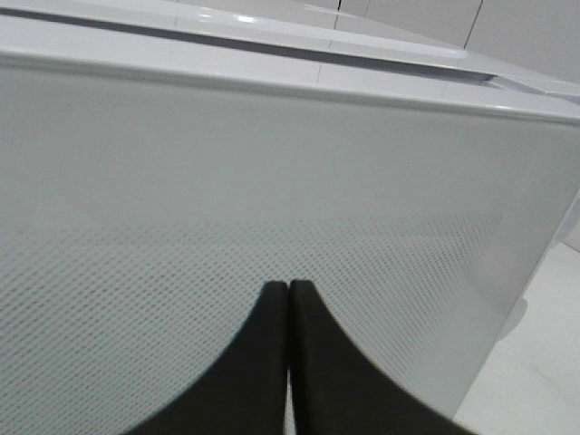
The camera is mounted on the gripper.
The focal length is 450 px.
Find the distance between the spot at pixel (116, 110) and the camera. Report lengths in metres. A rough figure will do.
0.12 m.
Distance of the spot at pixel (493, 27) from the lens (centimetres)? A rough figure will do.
64 cm.
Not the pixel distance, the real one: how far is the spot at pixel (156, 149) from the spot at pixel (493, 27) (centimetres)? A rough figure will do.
65 cm.
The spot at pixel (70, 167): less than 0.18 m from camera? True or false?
True.
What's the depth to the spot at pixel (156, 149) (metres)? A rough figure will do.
0.13 m.
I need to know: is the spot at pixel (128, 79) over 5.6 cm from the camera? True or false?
True.
